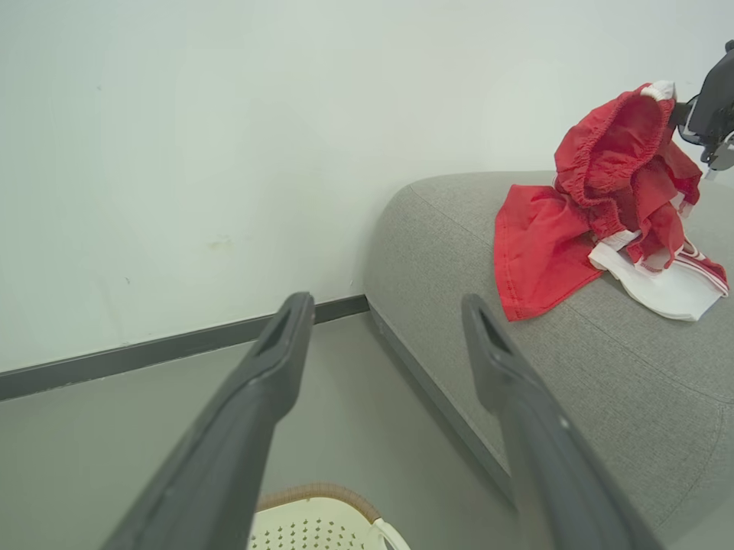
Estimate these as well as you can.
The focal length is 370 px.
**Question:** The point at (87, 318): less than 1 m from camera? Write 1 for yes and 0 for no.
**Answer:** 1

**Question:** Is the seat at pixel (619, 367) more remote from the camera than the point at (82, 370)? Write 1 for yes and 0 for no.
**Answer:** 0

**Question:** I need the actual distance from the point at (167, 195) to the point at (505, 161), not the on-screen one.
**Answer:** 0.628 m

